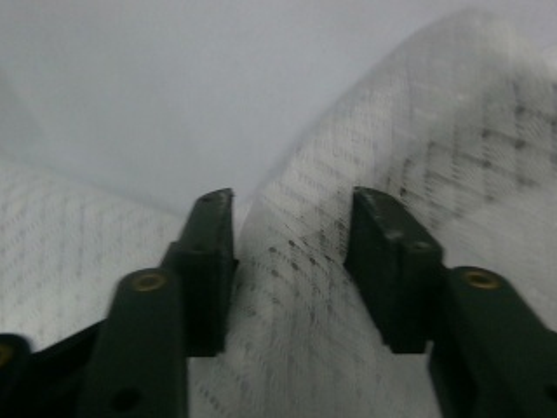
Operator: depth from camera for the spot at pixel [143, 140]
Measure in centimetres.
Robot: Around 14.5 centimetres.
Operator: What's the camera's distance to the spot at pixel [159, 107] (centimetres)?
Robot: Around 14.9 centimetres.
Operator: How far would I have to move to get from the spot at pixel [143, 140] to the spot at pixel [333, 248] in a straight line (centimetres)?
Robot: Around 8.5 centimetres.
Operator: What's the z-distance of the spot at pixel [58, 215] from the camera (centimetres)?
Robot: Around 14.0 centimetres.
Operator: Length of the straight line joining the spot at pixel [502, 65] and the spot at pixel [425, 175] (centimetres)?
Robot: Around 4.0 centimetres.
Operator: The spot at pixel [502, 65] — depth (centimetres)?
Robot: Around 11.6 centimetres.
Operator: depth of the spot at pixel [11, 98]
Measure in centimetres.
Robot: Around 16.3 centimetres.
